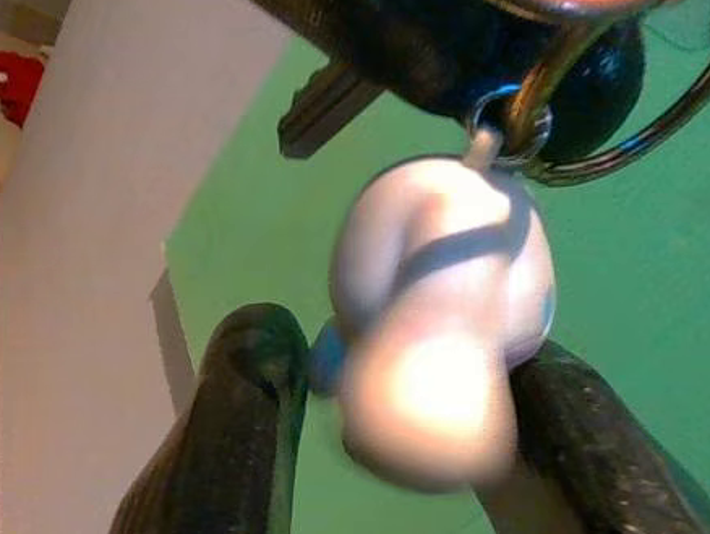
the point at <376, 228> depth:
75 mm.
deeper of the point at <33, 192> and the white charm at <433, 340>:
The point at <33, 192>.
straight-line distance the white charm at <433, 340> to the point at <412, 318>:
3 mm.
